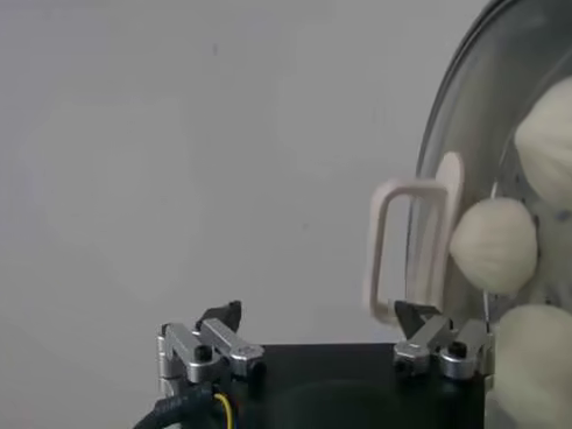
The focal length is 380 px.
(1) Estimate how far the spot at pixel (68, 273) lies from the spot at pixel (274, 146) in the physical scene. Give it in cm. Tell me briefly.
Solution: They're about 36.4cm apart.
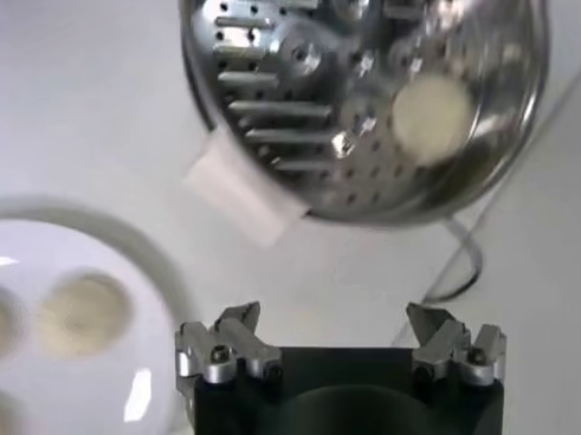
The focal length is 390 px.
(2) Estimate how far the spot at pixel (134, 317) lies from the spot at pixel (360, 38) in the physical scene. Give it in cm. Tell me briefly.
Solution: They're about 36.8cm apart.
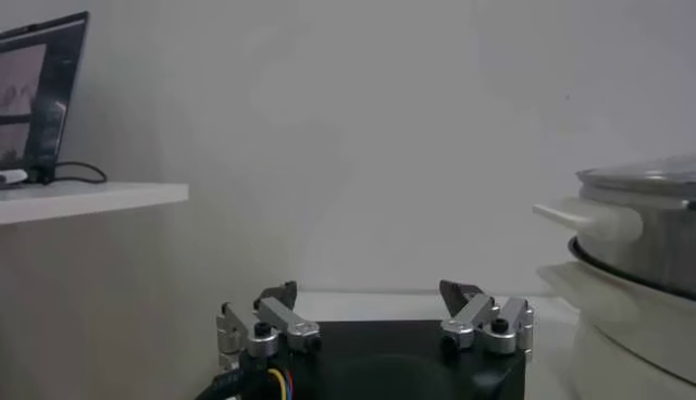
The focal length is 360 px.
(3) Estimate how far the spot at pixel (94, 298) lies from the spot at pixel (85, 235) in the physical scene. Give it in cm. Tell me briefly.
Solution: They're about 13.5cm apart.
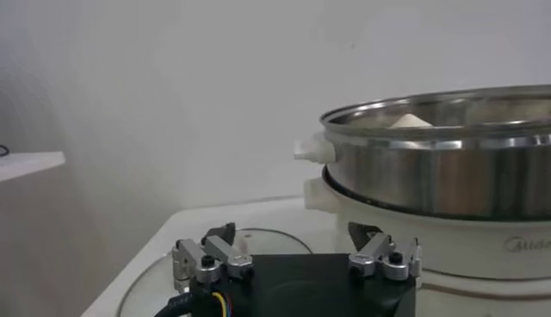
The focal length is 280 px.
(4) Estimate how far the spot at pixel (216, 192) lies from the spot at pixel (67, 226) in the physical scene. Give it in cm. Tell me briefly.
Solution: They're about 43.8cm apart.
